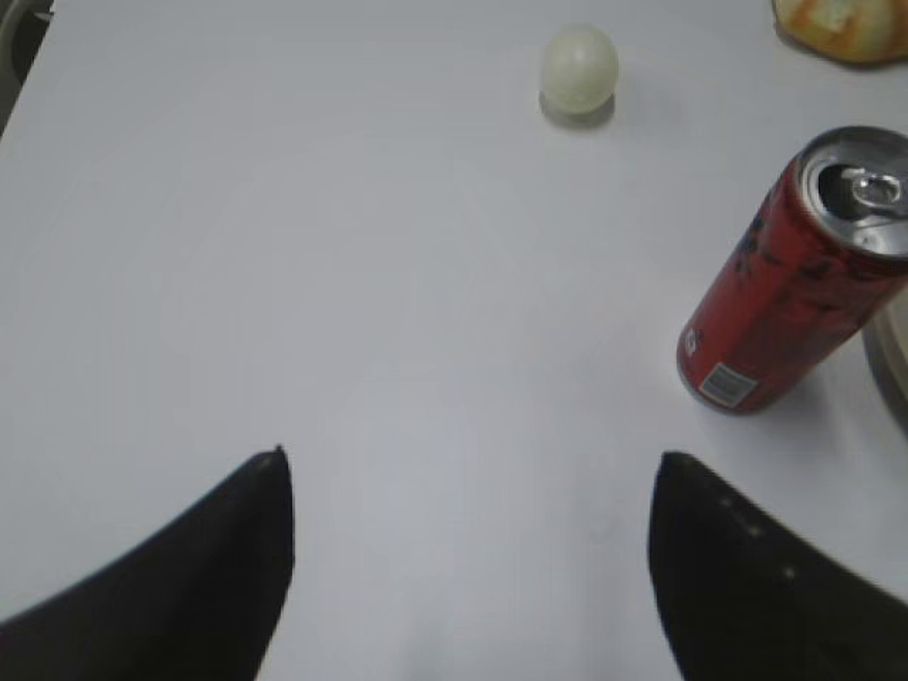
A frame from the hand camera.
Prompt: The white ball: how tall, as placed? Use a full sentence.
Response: The white ball rises 4.2 cm from the table.

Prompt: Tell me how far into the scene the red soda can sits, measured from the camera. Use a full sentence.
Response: The scene depth at the red soda can is 22.5 cm.

